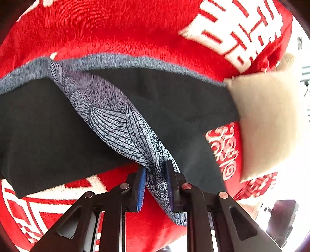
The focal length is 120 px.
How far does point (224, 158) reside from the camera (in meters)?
0.256

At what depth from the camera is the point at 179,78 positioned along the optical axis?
21.8cm

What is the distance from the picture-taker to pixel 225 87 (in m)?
0.308

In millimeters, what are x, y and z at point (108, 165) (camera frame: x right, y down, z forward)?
(-55, 39, 126)

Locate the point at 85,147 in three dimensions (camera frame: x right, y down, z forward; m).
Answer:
(-0.079, 0.018, 0.116)

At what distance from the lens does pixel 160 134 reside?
0.160 metres

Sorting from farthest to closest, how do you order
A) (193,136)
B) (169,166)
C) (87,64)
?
(193,136)
(87,64)
(169,166)

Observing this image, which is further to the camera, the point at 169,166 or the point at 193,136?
the point at 193,136

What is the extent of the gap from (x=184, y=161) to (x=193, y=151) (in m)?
0.026

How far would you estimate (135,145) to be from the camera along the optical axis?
10.7 centimetres

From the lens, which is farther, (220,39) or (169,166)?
(220,39)

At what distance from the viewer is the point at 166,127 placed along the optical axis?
0.167 m

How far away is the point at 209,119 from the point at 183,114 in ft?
0.252

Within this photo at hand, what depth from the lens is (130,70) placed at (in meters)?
0.174

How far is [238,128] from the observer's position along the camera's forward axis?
30.7 centimetres

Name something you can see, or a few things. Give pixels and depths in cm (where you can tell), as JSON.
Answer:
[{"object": "beige cushion", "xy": [267, 124]}, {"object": "red blanket", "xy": [116, 29]}, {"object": "grey patterned waistband", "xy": [120, 120], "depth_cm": 11.0}]

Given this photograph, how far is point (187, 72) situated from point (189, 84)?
3.1cm

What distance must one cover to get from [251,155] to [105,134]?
1.290ft
